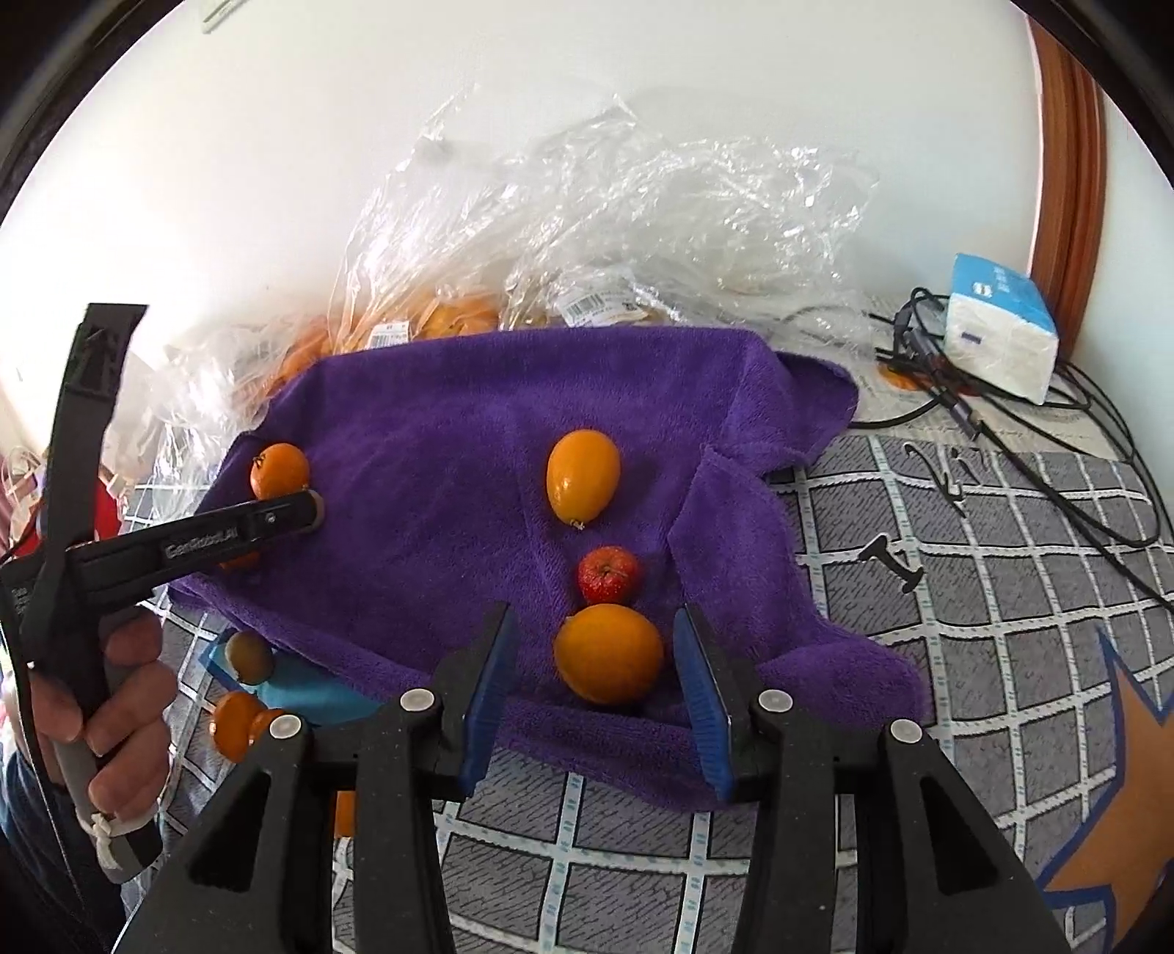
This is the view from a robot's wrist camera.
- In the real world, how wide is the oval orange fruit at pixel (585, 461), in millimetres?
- Looks like 31 mm.
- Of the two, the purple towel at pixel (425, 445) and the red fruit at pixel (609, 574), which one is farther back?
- I think the purple towel.
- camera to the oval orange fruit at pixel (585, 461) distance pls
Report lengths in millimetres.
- The camera is 184 mm from the oval orange fruit at pixel (585, 461).
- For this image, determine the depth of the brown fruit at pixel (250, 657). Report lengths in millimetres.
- I'd say 158 mm.
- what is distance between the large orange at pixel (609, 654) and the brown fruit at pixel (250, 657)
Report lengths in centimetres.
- It comes to 17.1 cm.
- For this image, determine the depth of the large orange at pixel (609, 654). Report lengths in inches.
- Around 5.0 in.
